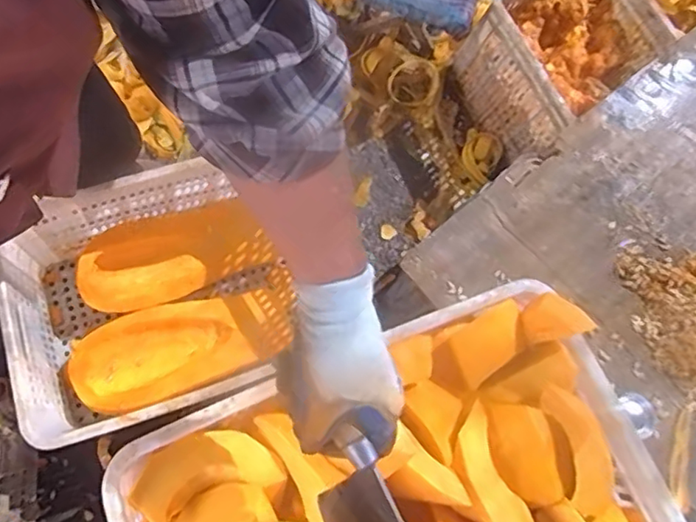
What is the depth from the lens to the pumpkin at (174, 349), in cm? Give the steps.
Opposite edges: (67, 383), (237, 323)
Real span across the line of sight: about 33.5 cm
Span in pixels = sqrt((237 - 67)^2 + (383 - 323)^2) = 180 px
Focal length: about 580 px
Distance = focal length * real span / span in pixels = 580 * 33.5 / 180 = 107.9 cm
